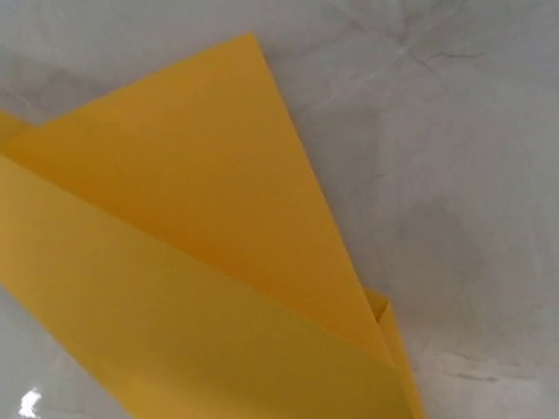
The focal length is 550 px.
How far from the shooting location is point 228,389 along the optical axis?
0.332 ft

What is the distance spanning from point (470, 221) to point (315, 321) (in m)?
0.038

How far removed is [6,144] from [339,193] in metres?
0.071

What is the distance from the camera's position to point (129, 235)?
9.9 centimetres

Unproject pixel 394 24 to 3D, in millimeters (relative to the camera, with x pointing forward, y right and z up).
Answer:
(109, 22, 36)

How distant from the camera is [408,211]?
0.368 feet

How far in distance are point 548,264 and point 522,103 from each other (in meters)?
0.033

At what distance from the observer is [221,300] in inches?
3.86

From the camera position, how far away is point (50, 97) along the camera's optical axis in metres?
0.114

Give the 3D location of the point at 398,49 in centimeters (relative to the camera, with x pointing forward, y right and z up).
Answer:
(10.9, 2.3, 3.1)

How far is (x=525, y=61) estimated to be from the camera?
10.8cm

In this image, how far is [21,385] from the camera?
121mm

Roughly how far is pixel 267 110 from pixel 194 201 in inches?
0.94

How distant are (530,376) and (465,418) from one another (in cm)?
1.6

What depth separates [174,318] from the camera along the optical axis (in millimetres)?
100

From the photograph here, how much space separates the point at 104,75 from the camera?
11.3 cm

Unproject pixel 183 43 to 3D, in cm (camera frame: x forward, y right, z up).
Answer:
(11.1, -1.9, 3.3)

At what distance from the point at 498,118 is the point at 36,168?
95mm
